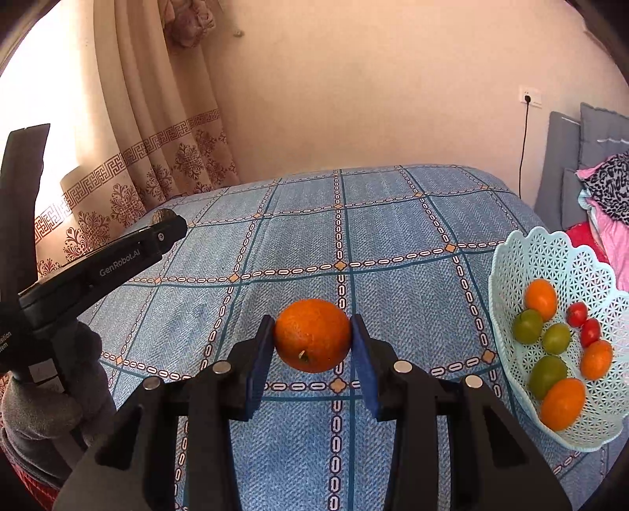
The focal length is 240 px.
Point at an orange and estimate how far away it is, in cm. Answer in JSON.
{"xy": [313, 332], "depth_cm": 10.4}
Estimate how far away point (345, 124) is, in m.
0.934
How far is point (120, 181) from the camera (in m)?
0.450
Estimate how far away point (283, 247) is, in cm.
30.1
